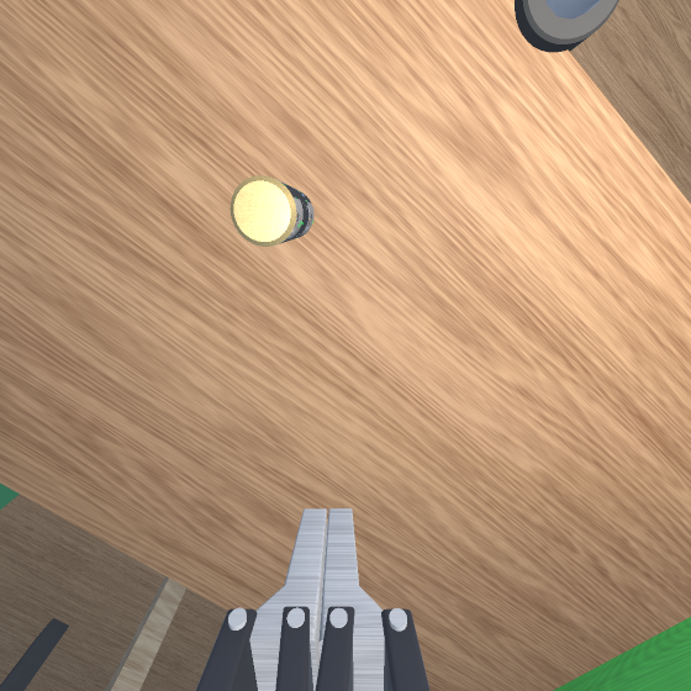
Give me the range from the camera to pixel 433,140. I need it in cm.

The camera is 37cm from pixel 433,140.

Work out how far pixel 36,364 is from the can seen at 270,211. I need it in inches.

Roughly 17in.

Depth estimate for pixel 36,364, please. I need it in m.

0.48m or so.

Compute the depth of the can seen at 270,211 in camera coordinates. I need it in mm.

It's roughly 275mm from the lens.

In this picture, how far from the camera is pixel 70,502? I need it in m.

Its depth is about 0.56m.

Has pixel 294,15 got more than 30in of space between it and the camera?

no

